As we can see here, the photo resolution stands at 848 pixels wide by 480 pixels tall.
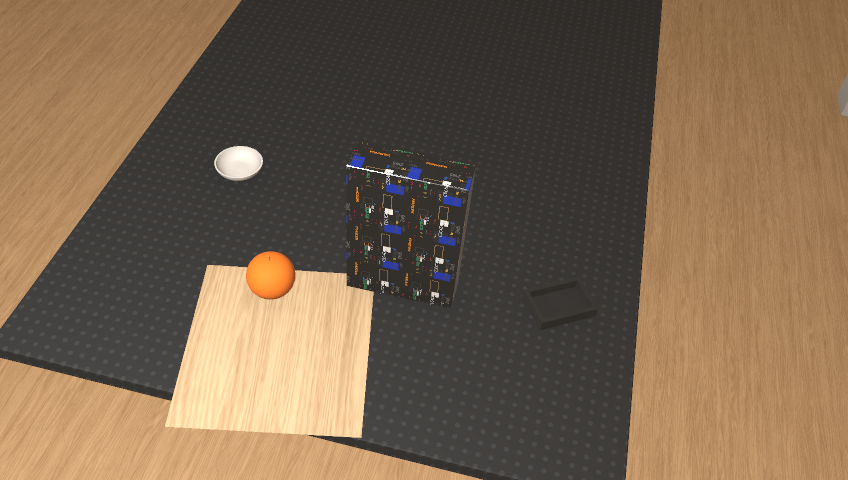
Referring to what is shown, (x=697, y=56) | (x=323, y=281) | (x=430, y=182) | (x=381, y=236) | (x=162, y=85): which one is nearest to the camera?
(x=430, y=182)

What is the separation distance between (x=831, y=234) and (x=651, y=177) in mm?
567

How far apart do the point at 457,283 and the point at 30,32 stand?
229.5 cm

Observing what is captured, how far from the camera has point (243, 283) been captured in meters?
1.393

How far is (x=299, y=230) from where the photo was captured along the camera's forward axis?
1484 millimetres

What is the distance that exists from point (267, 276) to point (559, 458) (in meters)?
0.528

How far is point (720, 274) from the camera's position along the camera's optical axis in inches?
95.39

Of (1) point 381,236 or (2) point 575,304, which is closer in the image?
(1) point 381,236

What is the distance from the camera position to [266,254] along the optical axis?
134.7 cm

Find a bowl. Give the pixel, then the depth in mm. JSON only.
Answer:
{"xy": [238, 163], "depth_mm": 1584}

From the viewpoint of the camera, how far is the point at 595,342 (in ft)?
4.468

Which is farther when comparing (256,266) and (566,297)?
(566,297)

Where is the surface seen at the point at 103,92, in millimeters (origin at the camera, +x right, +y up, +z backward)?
(-1072, 493, -2785)

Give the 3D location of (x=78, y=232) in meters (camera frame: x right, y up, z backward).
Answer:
(-0.599, 0.013, -1.444)

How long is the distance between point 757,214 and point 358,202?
5.808 ft

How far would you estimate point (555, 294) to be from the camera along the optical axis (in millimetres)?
1421

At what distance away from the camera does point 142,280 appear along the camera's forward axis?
4.539 feet

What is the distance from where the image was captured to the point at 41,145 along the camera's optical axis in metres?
2.591
